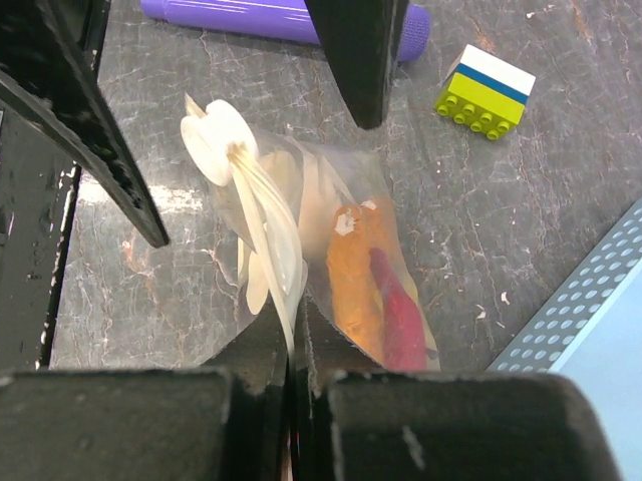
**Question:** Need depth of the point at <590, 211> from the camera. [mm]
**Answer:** 390

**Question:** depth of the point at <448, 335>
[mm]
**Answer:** 353

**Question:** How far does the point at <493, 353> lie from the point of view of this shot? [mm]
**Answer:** 356

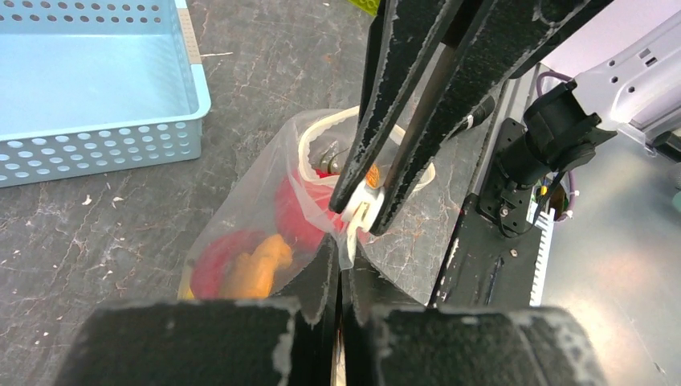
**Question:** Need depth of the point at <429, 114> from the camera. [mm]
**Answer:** 91

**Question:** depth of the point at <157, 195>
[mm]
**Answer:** 351

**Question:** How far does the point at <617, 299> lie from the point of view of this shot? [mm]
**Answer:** 463

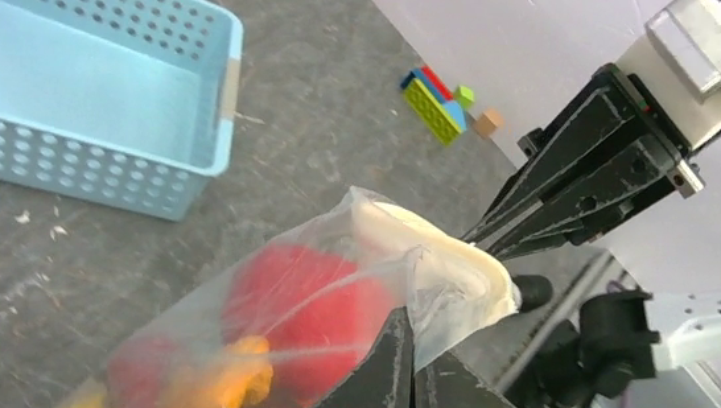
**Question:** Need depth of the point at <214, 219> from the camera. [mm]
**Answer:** 533

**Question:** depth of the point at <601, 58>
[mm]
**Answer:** 749

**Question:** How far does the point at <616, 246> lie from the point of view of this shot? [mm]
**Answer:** 822

